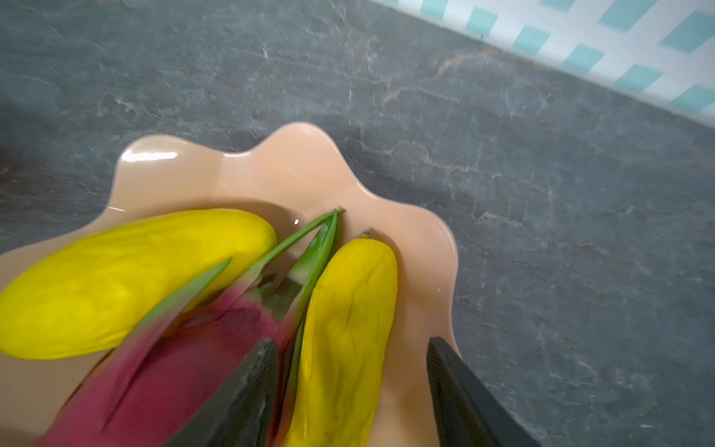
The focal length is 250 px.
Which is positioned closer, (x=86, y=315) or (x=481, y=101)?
(x=86, y=315)

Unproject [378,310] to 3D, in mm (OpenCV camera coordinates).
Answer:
(14, 47, 130)

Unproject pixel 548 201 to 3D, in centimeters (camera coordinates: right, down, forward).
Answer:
(17.2, -0.9, 21.8)

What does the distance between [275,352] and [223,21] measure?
1.076 feet

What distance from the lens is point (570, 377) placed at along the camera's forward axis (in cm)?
17.5

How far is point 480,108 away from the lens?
247mm

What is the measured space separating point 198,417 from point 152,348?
0.057 m

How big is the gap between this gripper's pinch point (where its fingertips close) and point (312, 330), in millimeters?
30

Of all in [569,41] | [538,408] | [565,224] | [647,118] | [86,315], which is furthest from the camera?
[569,41]

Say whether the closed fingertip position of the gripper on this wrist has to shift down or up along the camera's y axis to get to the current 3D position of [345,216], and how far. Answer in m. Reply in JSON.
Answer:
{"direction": "up", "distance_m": 0.049}

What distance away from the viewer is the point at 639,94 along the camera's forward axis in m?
0.286

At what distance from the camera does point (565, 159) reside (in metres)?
0.231

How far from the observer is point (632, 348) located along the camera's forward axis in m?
0.182

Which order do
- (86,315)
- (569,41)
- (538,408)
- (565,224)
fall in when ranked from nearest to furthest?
(86,315), (538,408), (565,224), (569,41)

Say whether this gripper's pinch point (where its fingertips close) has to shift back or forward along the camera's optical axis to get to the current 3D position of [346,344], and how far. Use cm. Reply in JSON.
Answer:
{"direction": "forward", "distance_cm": 2.5}

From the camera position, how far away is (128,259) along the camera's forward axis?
11.7cm

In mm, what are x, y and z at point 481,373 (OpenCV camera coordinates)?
(91, 105, 174)

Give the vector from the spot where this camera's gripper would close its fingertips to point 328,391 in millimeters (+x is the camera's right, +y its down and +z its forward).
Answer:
(-9, 24, 16)

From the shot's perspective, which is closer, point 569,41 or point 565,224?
point 565,224

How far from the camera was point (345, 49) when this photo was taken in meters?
0.269

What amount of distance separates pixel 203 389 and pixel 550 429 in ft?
0.697

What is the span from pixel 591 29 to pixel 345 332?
377 mm

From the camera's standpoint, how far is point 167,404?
0.297 feet

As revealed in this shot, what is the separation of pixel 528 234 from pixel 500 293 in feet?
0.179

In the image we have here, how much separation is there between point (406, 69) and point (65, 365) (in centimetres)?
33.1

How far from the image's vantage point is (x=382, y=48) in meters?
0.270

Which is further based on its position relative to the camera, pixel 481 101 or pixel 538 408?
pixel 481 101
